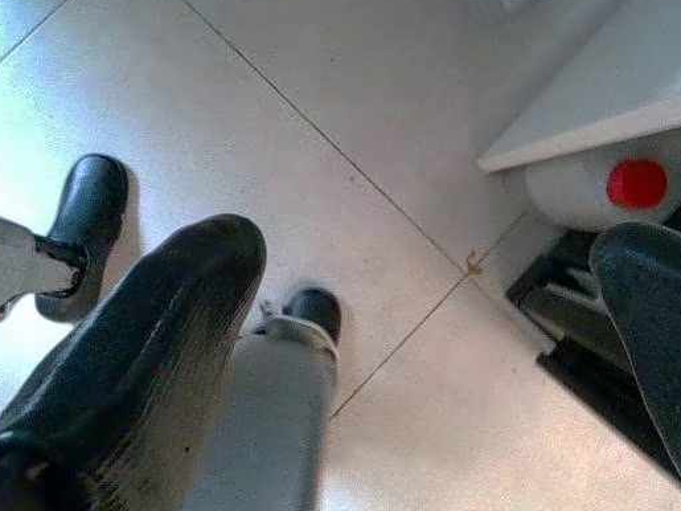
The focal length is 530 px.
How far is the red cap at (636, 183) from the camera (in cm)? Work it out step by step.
Actual size ≈ 3.9 cm
Edges: (636, 159), (636, 208)
Size in pixels = 208 − 159 = 49 px
Distance = focal length × actual size ÷ size in pixels = 530 × 3.9 ÷ 49 = 42.2 cm
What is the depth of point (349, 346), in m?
0.642
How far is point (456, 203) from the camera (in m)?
0.644
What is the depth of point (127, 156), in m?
0.605
